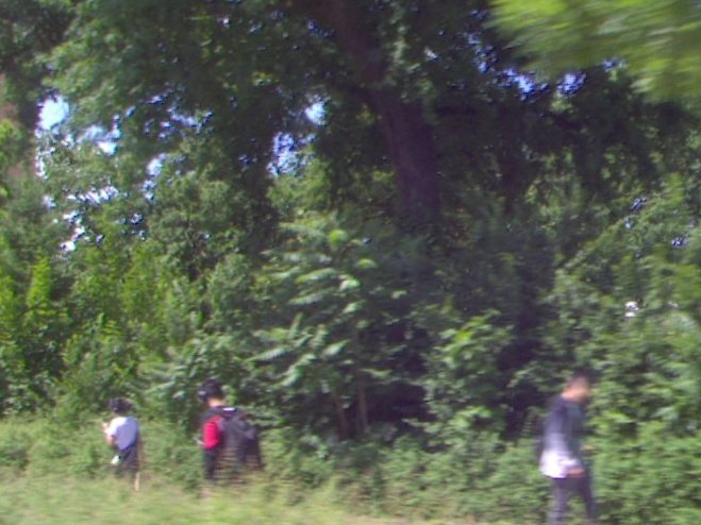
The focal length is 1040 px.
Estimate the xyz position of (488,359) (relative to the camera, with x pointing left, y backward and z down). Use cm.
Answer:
(-162, -1208, 108)

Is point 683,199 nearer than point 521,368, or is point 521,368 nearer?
point 683,199

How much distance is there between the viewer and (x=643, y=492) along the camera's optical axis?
1045 cm

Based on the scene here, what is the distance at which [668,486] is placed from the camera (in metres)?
10.4

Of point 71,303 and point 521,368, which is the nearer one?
point 521,368

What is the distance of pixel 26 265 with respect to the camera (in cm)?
2690

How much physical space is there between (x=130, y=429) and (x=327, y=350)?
114 inches

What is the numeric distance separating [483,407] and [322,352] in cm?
312

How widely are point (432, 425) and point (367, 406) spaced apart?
96 centimetres

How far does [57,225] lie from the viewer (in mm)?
30579

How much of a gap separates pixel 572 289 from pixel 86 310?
52.7 ft

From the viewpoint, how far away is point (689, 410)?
10715 millimetres

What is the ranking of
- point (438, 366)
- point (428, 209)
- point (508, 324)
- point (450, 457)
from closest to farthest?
point (450, 457) < point (508, 324) < point (438, 366) < point (428, 209)

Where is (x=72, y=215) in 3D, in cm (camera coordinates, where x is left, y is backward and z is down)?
(815, -3326, -122)

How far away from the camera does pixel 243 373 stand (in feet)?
51.6

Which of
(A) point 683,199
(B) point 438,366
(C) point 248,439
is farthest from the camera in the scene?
(B) point 438,366

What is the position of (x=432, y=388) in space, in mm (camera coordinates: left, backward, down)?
(-1041, -13123, 1514)

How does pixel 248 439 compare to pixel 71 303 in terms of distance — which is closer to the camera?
pixel 248 439

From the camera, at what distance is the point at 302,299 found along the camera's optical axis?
1588 cm

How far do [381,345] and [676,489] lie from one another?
494 cm

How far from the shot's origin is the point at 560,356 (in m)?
12.0

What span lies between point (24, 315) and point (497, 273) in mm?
14195

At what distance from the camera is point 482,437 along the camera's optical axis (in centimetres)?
1217
